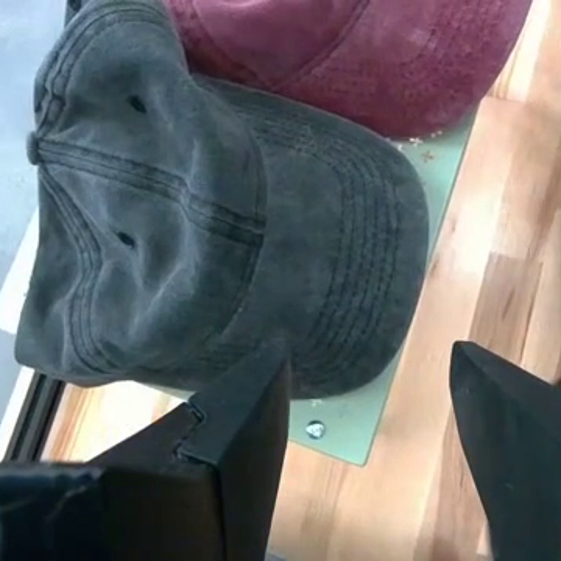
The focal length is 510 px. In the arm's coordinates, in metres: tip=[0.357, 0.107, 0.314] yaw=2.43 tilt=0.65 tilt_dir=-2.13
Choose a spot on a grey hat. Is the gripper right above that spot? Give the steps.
Grey hat: pixel (201, 218)
Spot straight below the gripper: (385, 410)
Gap right in the image ≈ -0.072 m
Gap up in the image ≈ 0.074 m
Image right, in the arm's axes = (cos(yaw), sin(yaw)) = (cos(2.43), sin(2.43)) = (-0.757, 0.653)
Image up, in the arm's axes = (-sin(yaw), cos(yaw)) = (-0.653, -0.757)
Move = gap right * image right + gap up * image up = -0.072 * (-0.757, 0.653) + 0.074 * (-0.653, -0.757) = (0.006, -0.103) m
Target = tip + move = (0.357, 0.107) + (0.006, -0.103) = (0.363, 0.004) m
Distance to move = sqrt(0.006^2 + (-0.103)^2) = 0.103 m
Lined up (within 0.02 m)? 0.103 >= 0.02, so no
